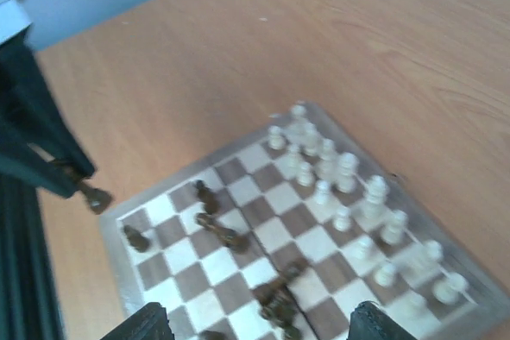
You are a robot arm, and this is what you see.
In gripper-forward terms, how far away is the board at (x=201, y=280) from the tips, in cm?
18.1
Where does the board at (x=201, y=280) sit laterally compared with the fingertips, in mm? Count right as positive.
-55
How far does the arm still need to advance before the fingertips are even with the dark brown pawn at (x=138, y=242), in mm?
207
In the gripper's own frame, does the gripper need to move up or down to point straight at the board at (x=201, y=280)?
down
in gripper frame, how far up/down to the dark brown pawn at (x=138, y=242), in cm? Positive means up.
-10.8
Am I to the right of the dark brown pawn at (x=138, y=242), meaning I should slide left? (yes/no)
Yes.
